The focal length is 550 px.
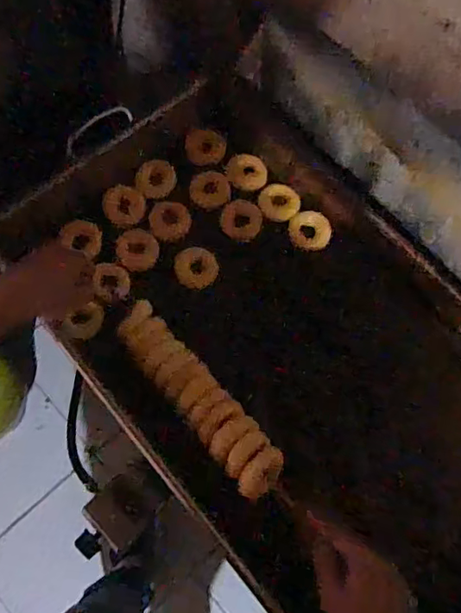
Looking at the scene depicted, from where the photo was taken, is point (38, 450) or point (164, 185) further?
point (38, 450)

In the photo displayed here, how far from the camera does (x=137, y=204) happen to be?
929 millimetres

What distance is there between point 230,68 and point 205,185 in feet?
0.647

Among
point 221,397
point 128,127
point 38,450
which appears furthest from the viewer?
point 38,450

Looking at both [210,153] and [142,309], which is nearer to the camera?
[142,309]

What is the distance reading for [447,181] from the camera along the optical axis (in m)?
0.857

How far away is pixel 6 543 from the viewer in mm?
1473

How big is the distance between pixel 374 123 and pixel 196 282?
38.1 cm

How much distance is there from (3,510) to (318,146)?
4.189ft

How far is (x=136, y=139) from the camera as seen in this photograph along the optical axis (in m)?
0.910

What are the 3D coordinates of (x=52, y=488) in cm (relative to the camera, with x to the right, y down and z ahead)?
(-50.8, 51.3, 152.8)

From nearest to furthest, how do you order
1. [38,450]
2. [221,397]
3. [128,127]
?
[221,397] → [128,127] → [38,450]

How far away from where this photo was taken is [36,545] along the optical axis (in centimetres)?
147.8

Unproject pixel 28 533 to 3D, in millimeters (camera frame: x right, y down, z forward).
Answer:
(-562, 624, 1488)

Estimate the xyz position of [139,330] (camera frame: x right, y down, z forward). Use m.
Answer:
(-0.137, 0.035, 0.805)

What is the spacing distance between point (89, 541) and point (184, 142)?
2.257ft

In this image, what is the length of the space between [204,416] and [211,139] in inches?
18.99

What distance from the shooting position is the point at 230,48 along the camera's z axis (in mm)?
902

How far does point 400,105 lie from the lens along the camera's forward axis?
83.9 centimetres

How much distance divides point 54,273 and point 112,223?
12.9cm

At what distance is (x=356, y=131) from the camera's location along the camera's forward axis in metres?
0.901

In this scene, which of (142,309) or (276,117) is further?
(276,117)

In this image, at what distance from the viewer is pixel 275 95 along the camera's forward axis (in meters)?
0.922
